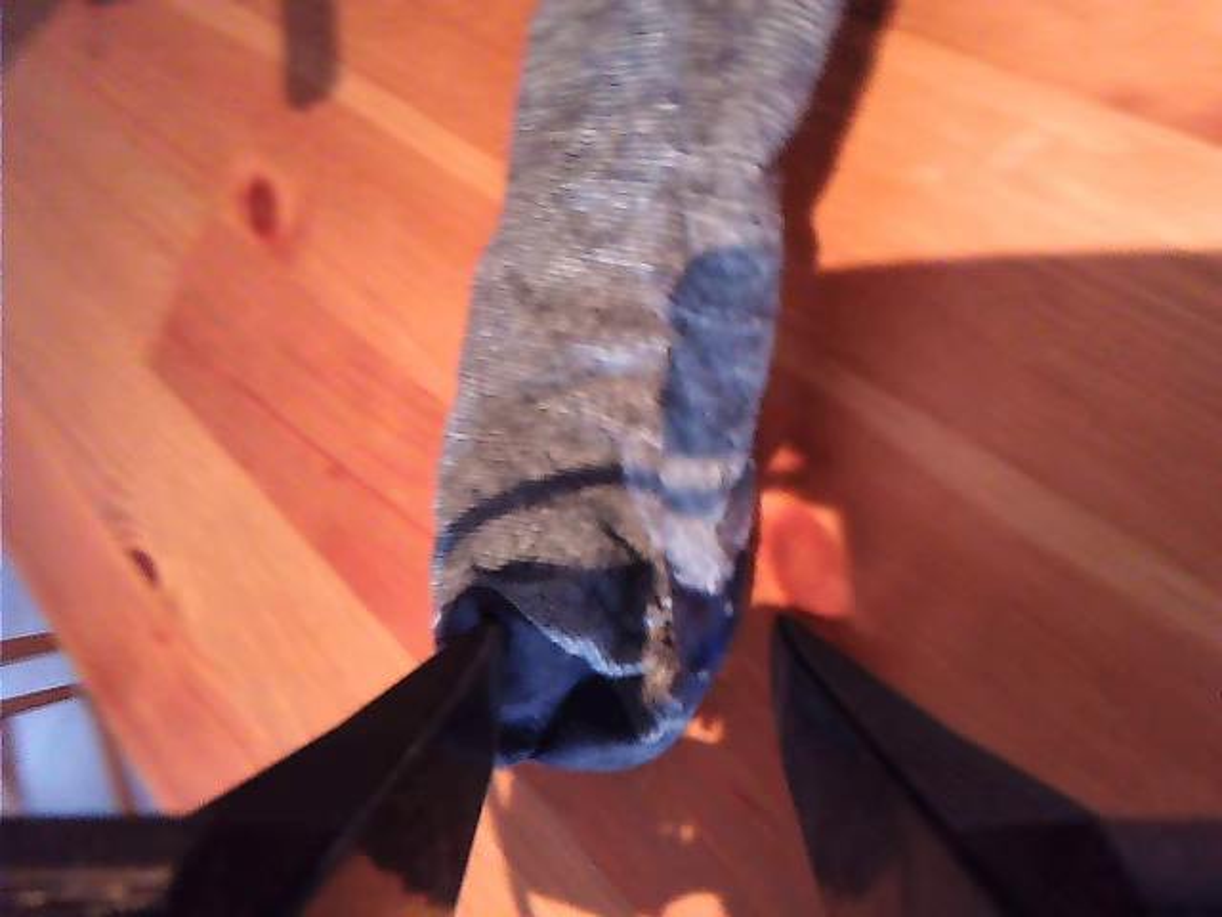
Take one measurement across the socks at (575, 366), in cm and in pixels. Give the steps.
Physical span ≈ 4.7 cm
Opposite edges: (464, 348), (760, 397)
Span in the image = √((760 - 464)² + (397 - 348)²) = 300 px
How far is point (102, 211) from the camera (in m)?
0.257
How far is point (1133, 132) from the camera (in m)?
0.115
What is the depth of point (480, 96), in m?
0.178
